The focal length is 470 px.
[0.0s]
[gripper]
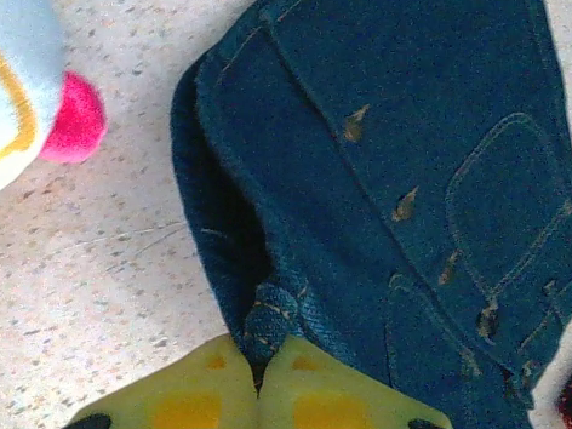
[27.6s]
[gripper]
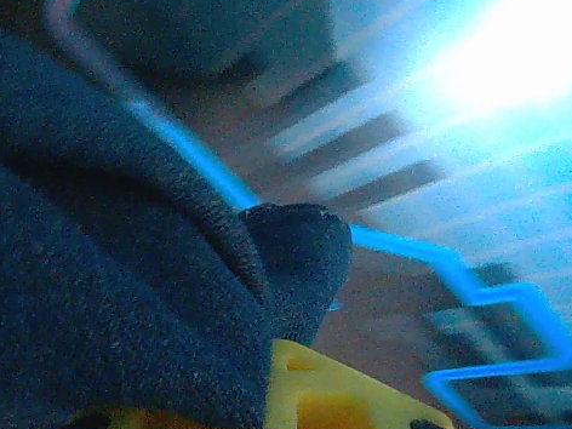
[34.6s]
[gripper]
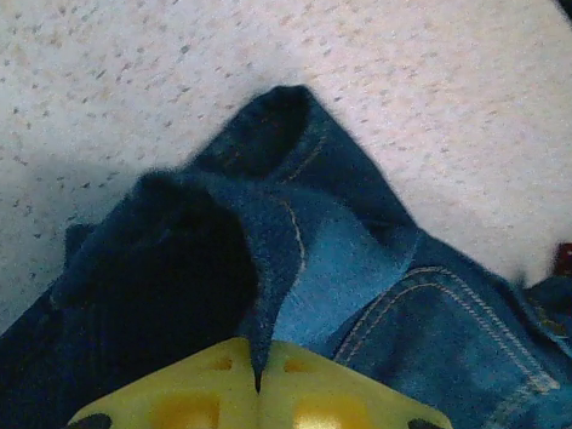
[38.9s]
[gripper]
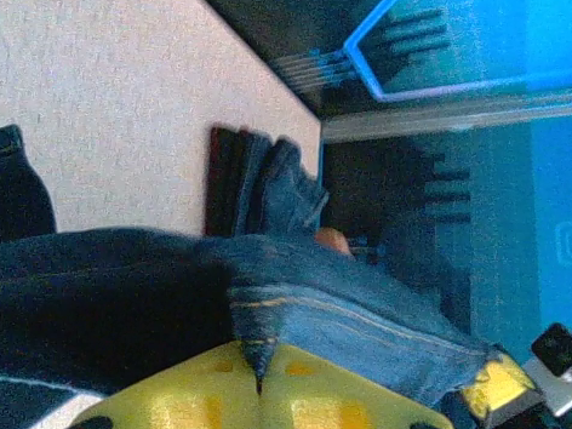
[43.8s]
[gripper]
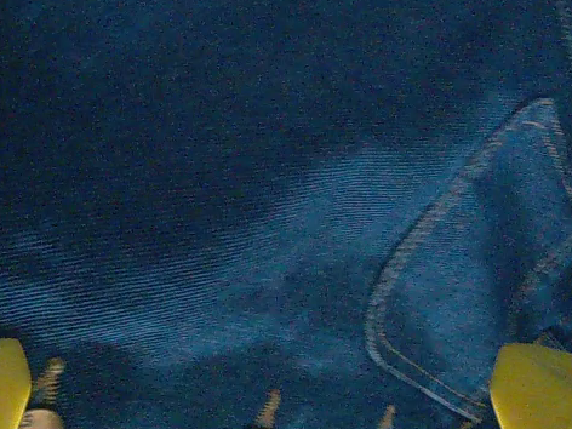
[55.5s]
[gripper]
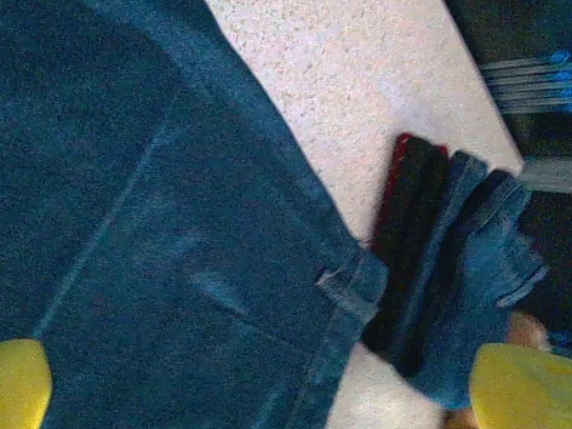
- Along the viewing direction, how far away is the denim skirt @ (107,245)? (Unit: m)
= 0.22
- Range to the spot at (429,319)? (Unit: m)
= 0.40
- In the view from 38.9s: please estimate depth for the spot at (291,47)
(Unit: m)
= 0.78
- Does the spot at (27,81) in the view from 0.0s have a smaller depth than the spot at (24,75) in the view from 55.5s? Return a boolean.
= True
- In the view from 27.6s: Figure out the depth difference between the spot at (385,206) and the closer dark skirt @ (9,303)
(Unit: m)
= 0.29
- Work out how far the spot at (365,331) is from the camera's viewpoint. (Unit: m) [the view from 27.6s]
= 0.47
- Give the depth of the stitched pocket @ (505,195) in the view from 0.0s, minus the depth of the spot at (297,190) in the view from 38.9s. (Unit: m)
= -0.33
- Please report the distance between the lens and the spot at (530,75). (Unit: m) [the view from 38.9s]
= 0.84
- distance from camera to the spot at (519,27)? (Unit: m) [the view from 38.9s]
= 0.70
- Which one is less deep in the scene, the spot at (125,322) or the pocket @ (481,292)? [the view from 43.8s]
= spot at (125,322)
